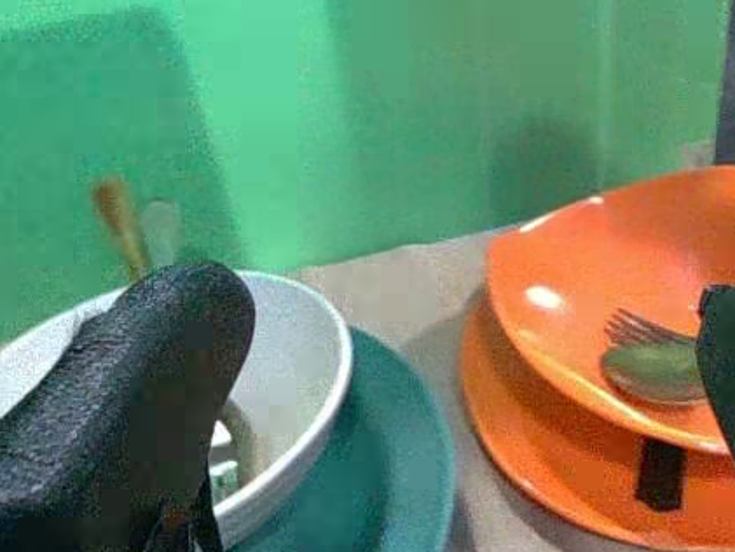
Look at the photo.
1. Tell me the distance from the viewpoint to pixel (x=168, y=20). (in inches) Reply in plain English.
The depth is 14.6 inches.
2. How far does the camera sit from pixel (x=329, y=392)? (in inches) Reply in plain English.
Close to 11.2 inches.
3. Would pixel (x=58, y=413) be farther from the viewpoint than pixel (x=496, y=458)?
No.
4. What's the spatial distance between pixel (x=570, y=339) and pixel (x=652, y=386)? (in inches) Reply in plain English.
It comes to 1.6 inches.
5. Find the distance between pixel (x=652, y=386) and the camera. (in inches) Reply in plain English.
Roughly 11.4 inches from the viewpoint.
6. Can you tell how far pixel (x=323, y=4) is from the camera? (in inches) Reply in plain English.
Somewhere near 14.9 inches.
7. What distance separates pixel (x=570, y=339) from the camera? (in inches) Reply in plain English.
12.3 inches.
